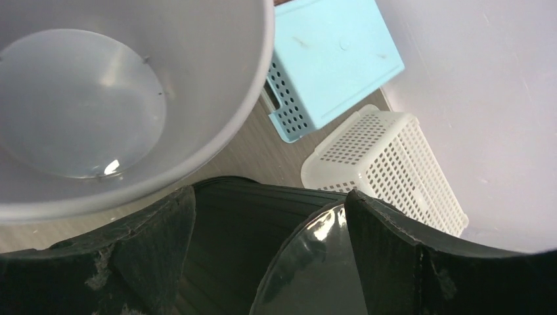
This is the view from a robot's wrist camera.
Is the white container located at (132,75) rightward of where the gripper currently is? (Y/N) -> N
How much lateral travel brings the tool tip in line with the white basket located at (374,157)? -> right by 164 millimeters
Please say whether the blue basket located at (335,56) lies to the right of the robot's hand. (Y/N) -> Y
